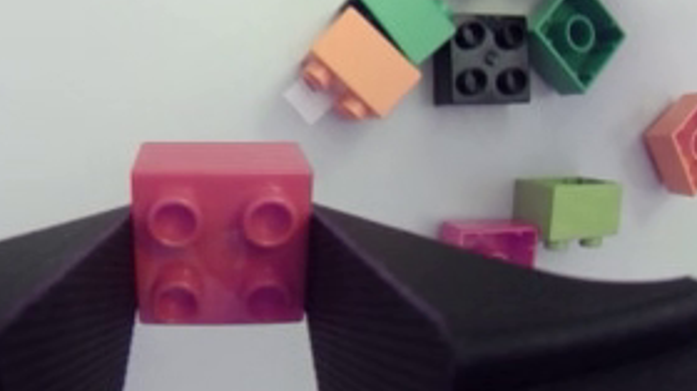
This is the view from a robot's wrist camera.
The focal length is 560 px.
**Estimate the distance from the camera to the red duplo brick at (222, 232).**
approx. 9.6 cm

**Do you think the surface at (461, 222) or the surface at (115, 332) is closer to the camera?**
the surface at (115, 332)

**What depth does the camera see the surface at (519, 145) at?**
approx. 21.6 cm

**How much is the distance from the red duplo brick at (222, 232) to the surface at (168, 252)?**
approx. 1.0 cm

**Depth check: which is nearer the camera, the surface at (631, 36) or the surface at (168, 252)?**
the surface at (168, 252)

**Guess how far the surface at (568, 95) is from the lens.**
approx. 21.7 cm

